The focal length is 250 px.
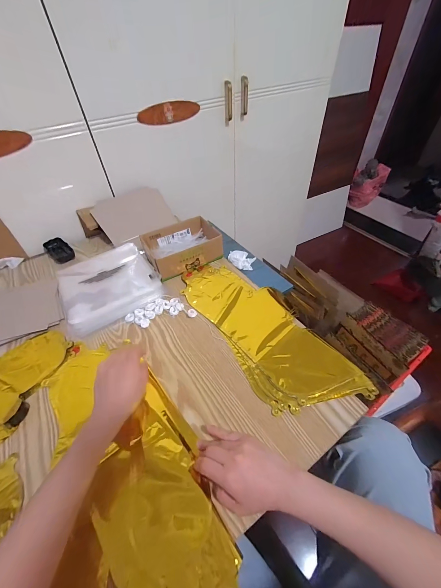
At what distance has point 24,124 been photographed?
589mm

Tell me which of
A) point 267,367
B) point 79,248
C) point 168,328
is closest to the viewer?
point 267,367

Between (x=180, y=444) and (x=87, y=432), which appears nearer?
(x=87, y=432)

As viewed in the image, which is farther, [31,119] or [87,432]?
[31,119]

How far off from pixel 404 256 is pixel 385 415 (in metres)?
1.444

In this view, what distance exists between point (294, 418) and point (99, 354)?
1.242ft

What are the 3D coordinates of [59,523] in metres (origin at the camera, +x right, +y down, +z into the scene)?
(-0.173, 0.246, 0.265)

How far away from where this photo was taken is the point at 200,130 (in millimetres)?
794

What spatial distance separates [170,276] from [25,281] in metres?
0.391

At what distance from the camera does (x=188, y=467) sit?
1.135 ft

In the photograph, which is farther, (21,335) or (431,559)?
(21,335)

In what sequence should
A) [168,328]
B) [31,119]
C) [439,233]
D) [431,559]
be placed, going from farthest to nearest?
[439,233] → [31,119] → [168,328] → [431,559]

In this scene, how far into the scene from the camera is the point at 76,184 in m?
0.702

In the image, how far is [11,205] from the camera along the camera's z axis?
64.0 centimetres

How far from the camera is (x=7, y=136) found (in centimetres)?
57.7

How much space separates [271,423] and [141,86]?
2.940 feet

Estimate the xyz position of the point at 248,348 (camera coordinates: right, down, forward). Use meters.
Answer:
(0.054, 0.105, 0.476)

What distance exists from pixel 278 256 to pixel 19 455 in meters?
1.555

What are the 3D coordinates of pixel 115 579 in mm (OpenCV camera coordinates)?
(-120, 327, 283)

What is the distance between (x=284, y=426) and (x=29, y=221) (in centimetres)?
79.9

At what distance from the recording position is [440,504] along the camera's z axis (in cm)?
58.3

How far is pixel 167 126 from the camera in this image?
29.35 inches

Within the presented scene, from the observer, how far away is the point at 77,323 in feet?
1.754
